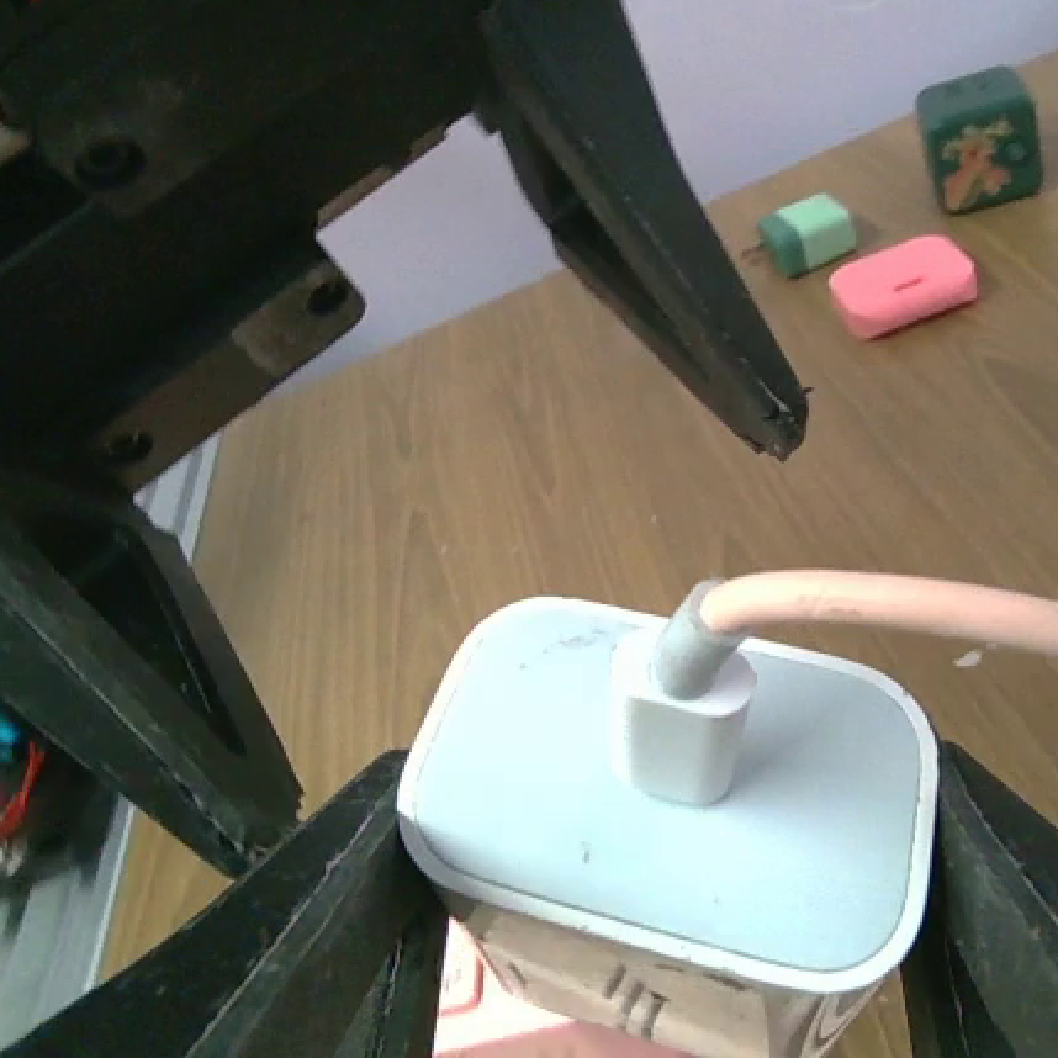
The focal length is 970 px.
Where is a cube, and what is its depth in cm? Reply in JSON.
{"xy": [975, 119], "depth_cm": 50.3}
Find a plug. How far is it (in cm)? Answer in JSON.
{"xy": [679, 674], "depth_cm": 7.2}
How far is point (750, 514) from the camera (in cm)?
40.7
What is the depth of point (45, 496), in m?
0.127
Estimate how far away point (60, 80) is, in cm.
10.5
